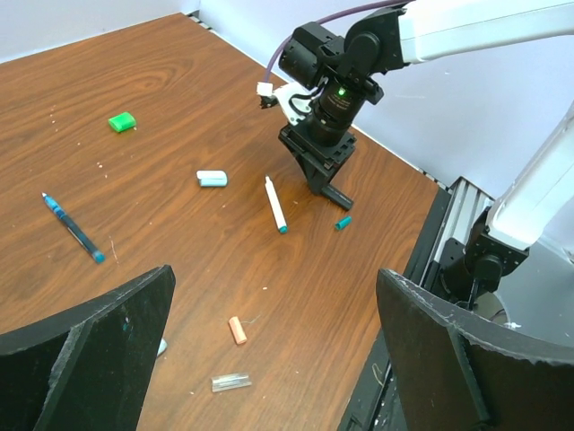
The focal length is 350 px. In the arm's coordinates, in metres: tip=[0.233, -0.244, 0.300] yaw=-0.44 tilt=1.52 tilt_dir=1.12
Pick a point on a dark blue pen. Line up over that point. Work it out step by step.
Dark blue pen: at (99, 256)
Where the gripper would land: (203, 405)
Error right in the image ≈ -0.145 m
Error up in the image ≈ 0.149 m
Image right, in the arm's axes = (cos(yaw), sin(yaw)) = (cos(-0.44), sin(-0.44)) = (0.905, -0.426)
Image up, in the arm's axes = (-sin(yaw), cos(yaw)) = (0.426, 0.905)
Move = error right × image right + error up × image up = -0.145 × (0.905, -0.426) + 0.149 × (0.426, 0.905) = (-0.068, 0.197) m
New position = tip + move = (0.233, -0.244) + (-0.068, 0.197) = (0.165, -0.047) m
Distance to move = √((-0.068)² + 0.197²) = 0.208 m
Already lined up (within 0.02 m)? 0.208 ≥ 0.02, so no
